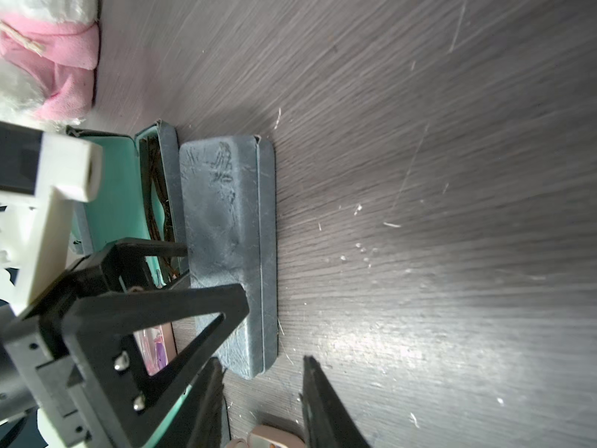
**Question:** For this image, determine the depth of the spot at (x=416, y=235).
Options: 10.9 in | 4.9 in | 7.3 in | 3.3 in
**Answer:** 4.9 in

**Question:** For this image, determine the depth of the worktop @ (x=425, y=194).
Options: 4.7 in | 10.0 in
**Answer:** 4.7 in

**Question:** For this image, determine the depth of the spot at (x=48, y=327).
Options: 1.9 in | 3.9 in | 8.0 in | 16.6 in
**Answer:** 3.9 in

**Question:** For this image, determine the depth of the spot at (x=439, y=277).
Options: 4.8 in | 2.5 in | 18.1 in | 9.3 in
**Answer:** 4.8 in

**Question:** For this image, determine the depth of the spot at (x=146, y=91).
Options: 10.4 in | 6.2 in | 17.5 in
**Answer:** 10.4 in

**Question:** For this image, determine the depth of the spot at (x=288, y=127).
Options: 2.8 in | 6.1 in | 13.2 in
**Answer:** 6.1 in

